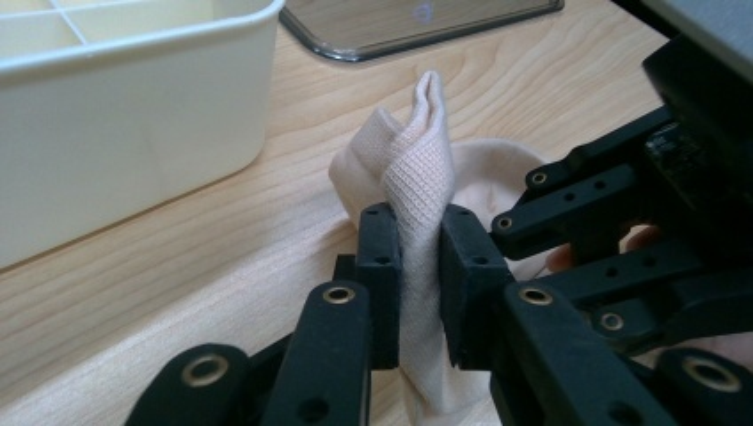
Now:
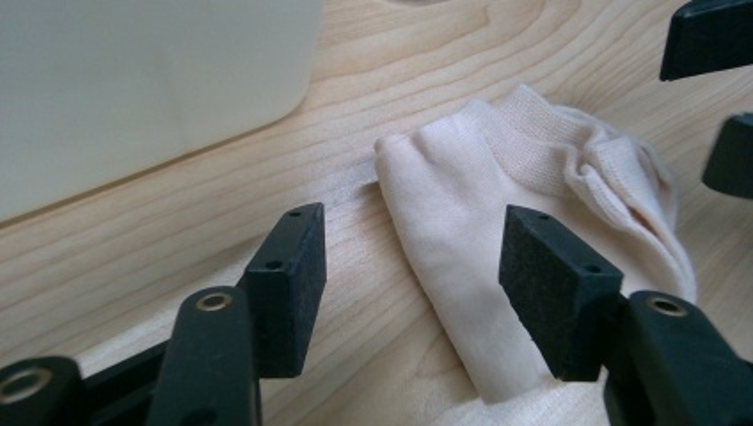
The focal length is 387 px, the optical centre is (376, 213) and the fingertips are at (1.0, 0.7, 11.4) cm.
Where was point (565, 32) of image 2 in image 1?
[482, 84]
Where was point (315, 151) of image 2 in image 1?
[271, 193]
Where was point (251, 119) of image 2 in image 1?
[217, 171]
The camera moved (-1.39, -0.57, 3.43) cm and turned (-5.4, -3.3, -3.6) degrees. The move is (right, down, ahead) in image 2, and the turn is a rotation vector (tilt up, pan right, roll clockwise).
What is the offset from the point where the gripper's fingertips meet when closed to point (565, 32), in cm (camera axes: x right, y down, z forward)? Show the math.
In image 1: (482, 84)
Lens distortion: small
Without the rotation = (482, 84) rotated by (5.4, 3.3, 3.6) degrees = (520, 47)
Parallax in x = 520 - 565 = -45 px
Pixels from centre = 520 - 376 = 144 px
Depth = (focal length × move right - pixels from centre × move ahead) / parallax = (387 × (-1.39) - 144 × 3.43) / (-45) = (-537.93 - 493.92) / (-45) = -1031.85 / (-45) = 22.9 cm
Right of the camera = (x - centre x) × depth / focal length = (565 - 376) × 22.9 / 387 = 11.2 cm
Down from the camera = (y - centre y) × depth / focal length = (32 - 213) × 22.9 / 387 = -10.7 cm
Offset = (right, down, depth) - fingertips = (11.2, -10.7, 22.9) - (1.0, 0.7, 11.4) = (10.2, -11.4, 11.5) cm
If I closed now, would that point be between the fingertips? no
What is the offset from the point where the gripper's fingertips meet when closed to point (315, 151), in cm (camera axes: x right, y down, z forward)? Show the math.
In image 1: (271, 193)
Lens distortion: small
Without the rotation = (271, 193) rotated by (5.4, 3.3, 3.6) degrees = (296, 151)
Parallax in x = 296 - 315 = -19 px
Pixels from centre = 296 - 376 = -80 px
Depth = (focal length × move right - pixels from centre × move ahead) / parallax = (387 × (-1.39) - (-80) × 3.43) / (-19) = (-537.93 - (-274.4)) / (-19) = -263.53 / (-19) = 13.9 cm
Right of the camera = (x - centre x) × depth / focal length = (315 - 376) × 13.9 / 387 = -2.2 cm
Down from the camera = (y - centre y) × depth / focal length = (151 - 213) × 13.9 / 387 = -2.2 cm
Offset = (right, down, depth) - fingertips = (-2.2, -2.2, 13.9) - (1.0, 0.7, 11.4) = (-3.2, -2.9, 2.5) cm
If I closed now, would that point be between the fingertips? no
